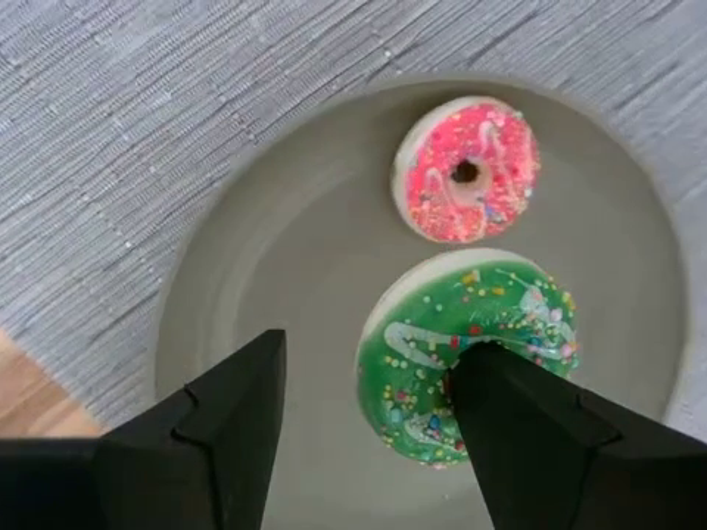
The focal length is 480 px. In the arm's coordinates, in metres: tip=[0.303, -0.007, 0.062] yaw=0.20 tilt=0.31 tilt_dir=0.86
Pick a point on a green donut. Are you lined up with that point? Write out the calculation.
Green donut: at (516, 317)
Going straight down, the gripper lands at: (371, 352)
Gap right in the image ≈ 0.025 m
Gap up in the image ≈ 0.011 m
Image right, in the arm's axes = (cos(yaw), sin(yaw)) = (cos(0.20), sin(0.20)) = (0.980, 0.199)
Image up, in the arm's axes = (-sin(yaw), cos(yaw)) = (-0.199, 0.980)
Move = gap right × image right + gap up × image up = 0.025 × (0.980, 0.199) + 0.011 × (-0.199, 0.980) = (0.022, 0.016) m
Goal = tip + move = (0.303, -0.007) + (0.022, 0.016) = (0.325, 0.009) m
Length of the move = √(0.022² + 0.016²) = 0.027 m
Lined up (within 0.02 m)? 0.027 ≥ 0.02, so no
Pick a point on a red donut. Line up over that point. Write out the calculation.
Red donut: at (469, 171)
Going straight down, the gripper lands at: (371, 352)
Gap right in the image ≈ 0.049 m
Gap up in the image ≈ 0.043 m
Image right, in the arm's axes = (cos(yaw), sin(yaw)) = (cos(0.20), sin(0.20)) = (0.980, 0.199)
Image up, in the arm's axes = (-sin(yaw), cos(yaw)) = (-0.199, 0.980)
Move = gap right × image right + gap up × image up = 0.049 × (0.980, 0.199) + 0.043 × (-0.199, 0.980) = (0.039, 0.052) m
Goal = tip + move = (0.303, -0.007) + (0.039, 0.052) = (0.342, 0.045) m
Length of the move = √(0.039² + 0.052²) = 0.065 m
Lined up to begin with (within 0.02 m)? 0.065 ≥ 0.02, so no
